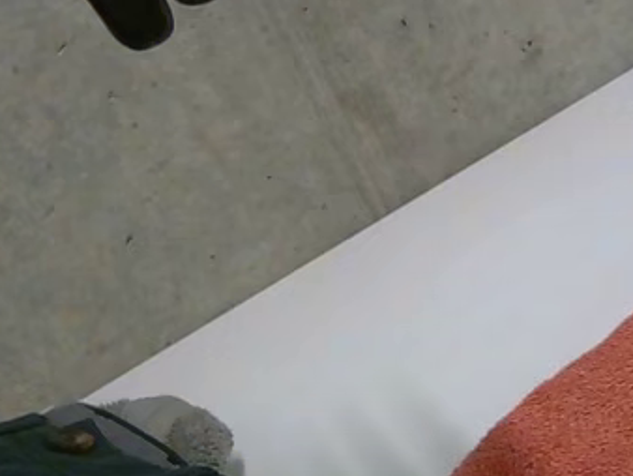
<question>Looking at this photo, what's the depth of the point at (326,248), in centimeters?</question>
<answer>69.5 centimetres.</answer>
<question>Distance, the point at (244,298) to the point at (92,87), in centimeters?</question>
<answer>22.2 centimetres.</answer>
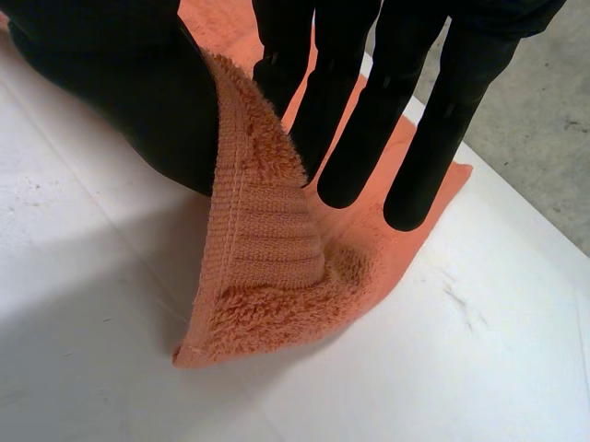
<question>Looking at this photo, what's the depth of the point at (61,242), in centimeters?</question>
<answer>12.1 centimetres.</answer>
<question>Distance, the point at (69,357) to the point at (65,384), in centimeters?</question>
<answer>0.7 centimetres.</answer>
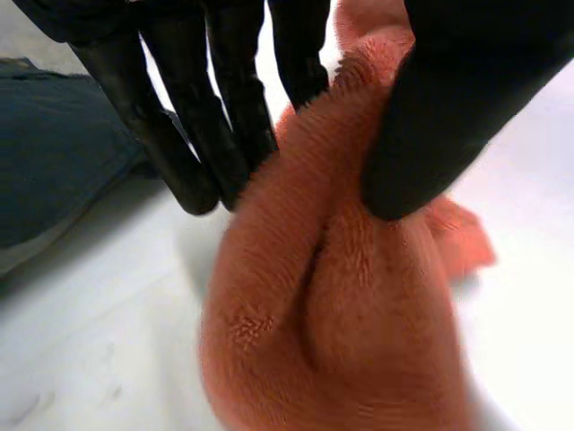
<question>Looking at this photo, what's the depth of the point at (544,188), in centimeters?</question>
<answer>17.0 centimetres.</answer>
<question>Distance, the point at (58,136) to the point at (29,391), in centimeters?</question>
<answer>13.7 centimetres.</answer>
